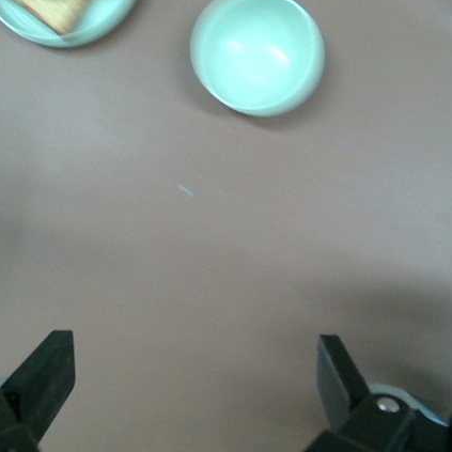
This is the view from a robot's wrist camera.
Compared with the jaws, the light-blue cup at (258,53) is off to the right.
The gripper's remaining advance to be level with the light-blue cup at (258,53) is thirty-four centimetres.
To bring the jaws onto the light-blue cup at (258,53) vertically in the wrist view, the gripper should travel twenty-one centimetres up.
